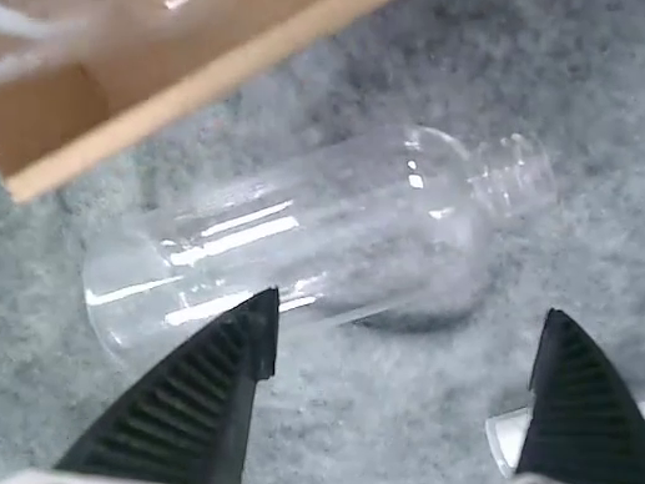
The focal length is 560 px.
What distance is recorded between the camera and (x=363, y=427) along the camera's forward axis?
7.21 inches

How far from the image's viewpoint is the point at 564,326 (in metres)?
0.11

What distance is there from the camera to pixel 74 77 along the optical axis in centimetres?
14.0

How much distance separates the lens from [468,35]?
135 millimetres

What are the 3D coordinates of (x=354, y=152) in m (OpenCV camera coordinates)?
(0.009, -0.024, 0.150)

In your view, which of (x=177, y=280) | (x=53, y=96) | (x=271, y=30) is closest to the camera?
(x=271, y=30)

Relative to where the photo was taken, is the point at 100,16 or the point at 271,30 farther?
the point at 100,16

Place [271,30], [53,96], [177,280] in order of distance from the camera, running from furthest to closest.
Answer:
[177,280], [53,96], [271,30]

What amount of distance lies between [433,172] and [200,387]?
0.08 metres

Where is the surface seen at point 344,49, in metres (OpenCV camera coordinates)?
(0.006, -0.048, 0.139)

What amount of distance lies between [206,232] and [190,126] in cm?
3.1

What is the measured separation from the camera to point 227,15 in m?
0.14

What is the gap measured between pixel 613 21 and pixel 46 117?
0.13 m

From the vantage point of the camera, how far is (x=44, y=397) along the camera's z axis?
0.627 feet

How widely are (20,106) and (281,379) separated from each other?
0.11m

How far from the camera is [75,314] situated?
17.7 centimetres

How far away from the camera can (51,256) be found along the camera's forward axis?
170mm

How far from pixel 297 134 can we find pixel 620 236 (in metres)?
0.09

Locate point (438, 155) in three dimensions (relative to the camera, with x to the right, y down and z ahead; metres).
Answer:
(0.031, -0.023, 0.148)

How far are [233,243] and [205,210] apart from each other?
0.01m

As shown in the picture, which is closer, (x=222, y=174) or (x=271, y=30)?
(x=271, y=30)

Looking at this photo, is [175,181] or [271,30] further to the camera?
[175,181]

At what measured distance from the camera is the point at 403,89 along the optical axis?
0.465 feet
